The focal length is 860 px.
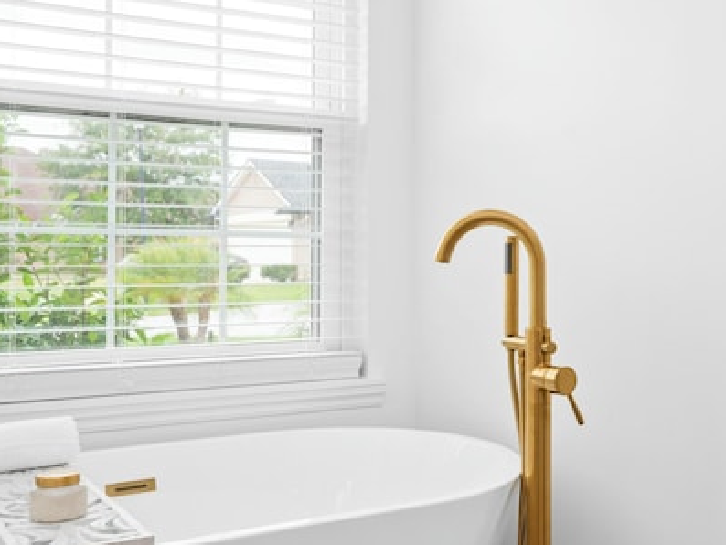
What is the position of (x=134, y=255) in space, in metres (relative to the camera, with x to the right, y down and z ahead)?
(-0.61, -0.05, 2.36)

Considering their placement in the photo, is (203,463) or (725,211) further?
(203,463)

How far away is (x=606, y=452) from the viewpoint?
1.87m

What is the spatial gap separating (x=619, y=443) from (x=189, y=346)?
1.22 m

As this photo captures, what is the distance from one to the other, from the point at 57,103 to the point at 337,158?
0.79 m

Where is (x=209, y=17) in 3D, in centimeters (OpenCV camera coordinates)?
(-43, -72, 244)

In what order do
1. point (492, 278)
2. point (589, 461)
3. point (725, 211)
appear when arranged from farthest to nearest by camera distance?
point (492, 278), point (589, 461), point (725, 211)

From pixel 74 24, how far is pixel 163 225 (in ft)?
1.84

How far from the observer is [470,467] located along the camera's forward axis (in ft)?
6.94

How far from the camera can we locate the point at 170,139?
2.42 m

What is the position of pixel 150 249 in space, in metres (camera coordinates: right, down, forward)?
(-0.57, -0.06, 2.38)

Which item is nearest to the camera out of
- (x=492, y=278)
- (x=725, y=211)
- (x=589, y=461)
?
(x=725, y=211)

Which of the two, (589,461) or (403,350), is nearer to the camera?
(589,461)

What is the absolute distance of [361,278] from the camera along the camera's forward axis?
2581 mm

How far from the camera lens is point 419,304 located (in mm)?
2596

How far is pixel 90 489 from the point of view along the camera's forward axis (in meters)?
1.73

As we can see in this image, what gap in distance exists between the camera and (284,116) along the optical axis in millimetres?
2519

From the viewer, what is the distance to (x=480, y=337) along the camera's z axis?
90.8 inches

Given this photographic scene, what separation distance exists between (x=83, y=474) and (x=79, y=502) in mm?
473

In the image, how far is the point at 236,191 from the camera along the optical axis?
2508 mm

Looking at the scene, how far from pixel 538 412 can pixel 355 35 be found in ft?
4.57

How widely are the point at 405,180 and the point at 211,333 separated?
2.41ft
